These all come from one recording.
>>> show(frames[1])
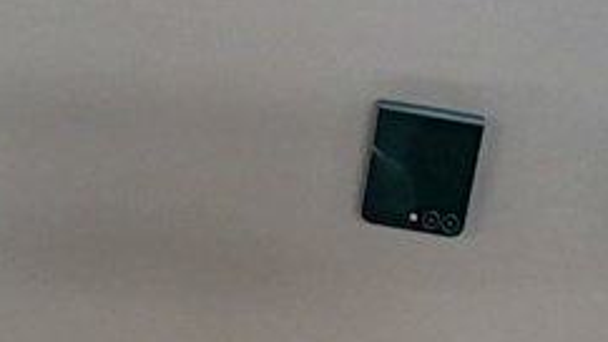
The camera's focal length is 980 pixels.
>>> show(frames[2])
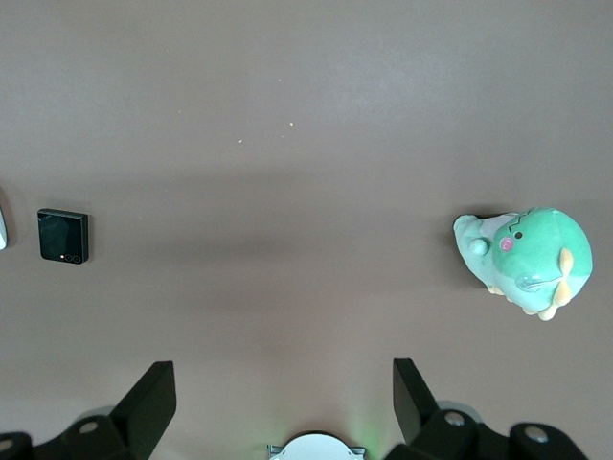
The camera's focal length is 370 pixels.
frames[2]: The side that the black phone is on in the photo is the left.
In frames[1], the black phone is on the right.
